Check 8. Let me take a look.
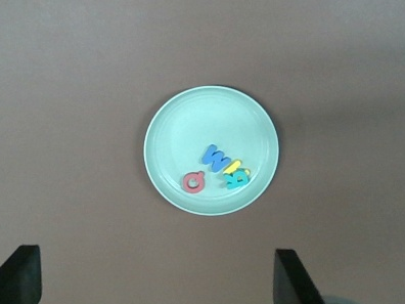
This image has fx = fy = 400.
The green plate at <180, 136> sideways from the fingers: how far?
0.005 meters to the right

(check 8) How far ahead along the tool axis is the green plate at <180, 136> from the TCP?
0.443 meters

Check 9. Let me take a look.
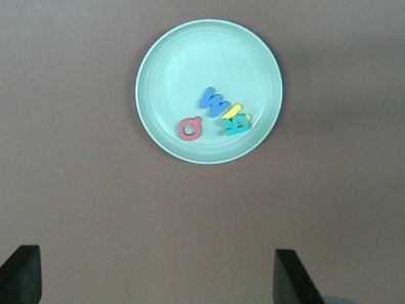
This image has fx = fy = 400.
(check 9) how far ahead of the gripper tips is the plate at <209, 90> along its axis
0.397 meters

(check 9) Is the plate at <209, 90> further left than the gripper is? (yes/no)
no

